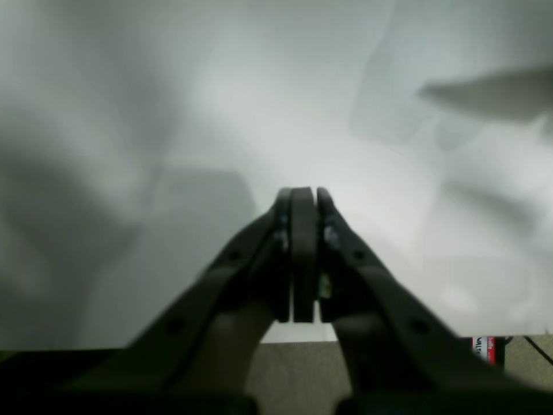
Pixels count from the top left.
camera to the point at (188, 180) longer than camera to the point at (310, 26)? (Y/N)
Y.
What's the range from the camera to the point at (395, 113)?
153mm.
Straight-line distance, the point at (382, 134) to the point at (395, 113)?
11mm.
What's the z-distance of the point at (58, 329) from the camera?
222mm.
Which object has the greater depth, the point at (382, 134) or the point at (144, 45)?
The point at (144, 45).
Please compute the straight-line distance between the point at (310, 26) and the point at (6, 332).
284mm.
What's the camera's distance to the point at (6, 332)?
231mm.
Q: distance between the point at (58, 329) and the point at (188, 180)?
143mm.
